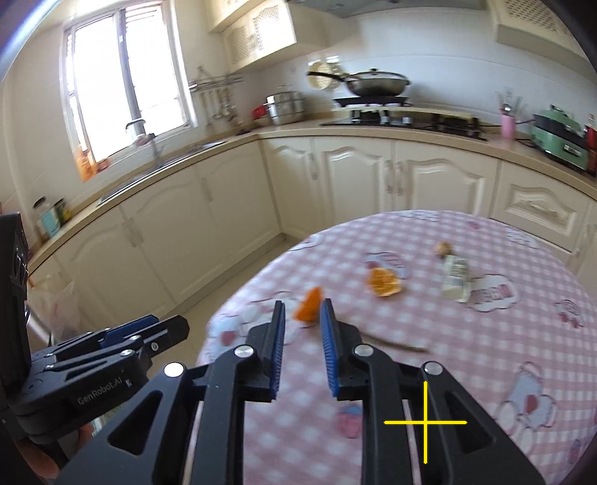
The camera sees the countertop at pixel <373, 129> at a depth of 765 millimeters.
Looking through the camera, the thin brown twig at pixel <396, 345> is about 196 millimeters away.
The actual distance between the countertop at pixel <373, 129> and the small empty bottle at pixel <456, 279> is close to 739 millimeters.
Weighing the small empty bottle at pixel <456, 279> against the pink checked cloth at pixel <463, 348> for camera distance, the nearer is the pink checked cloth.
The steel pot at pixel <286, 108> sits 1368 millimeters from the camera.
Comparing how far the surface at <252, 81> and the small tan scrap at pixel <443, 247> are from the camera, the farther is the surface at <252, 81>.
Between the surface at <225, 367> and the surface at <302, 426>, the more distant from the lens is the surface at <302, 426>.
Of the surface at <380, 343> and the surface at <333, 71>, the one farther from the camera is the surface at <333, 71>.
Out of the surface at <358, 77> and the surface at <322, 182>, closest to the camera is the surface at <358, 77>.
